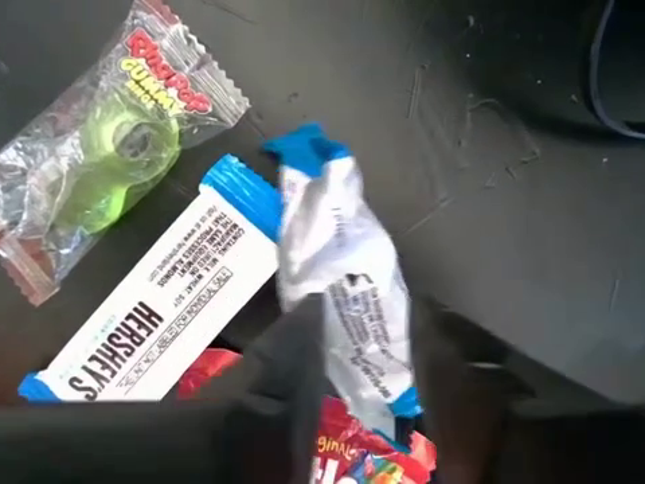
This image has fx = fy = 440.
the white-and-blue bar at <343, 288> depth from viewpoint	4 in
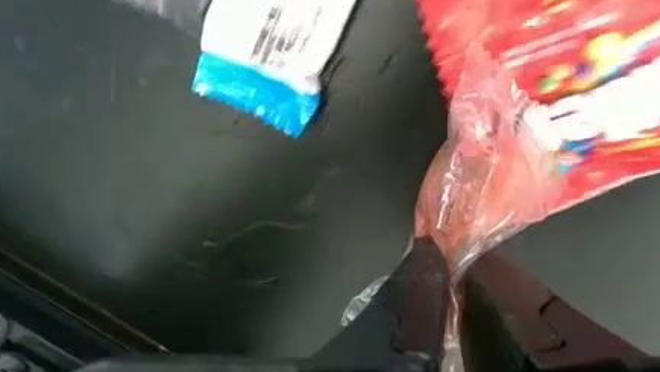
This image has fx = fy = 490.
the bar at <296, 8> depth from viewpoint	5 in
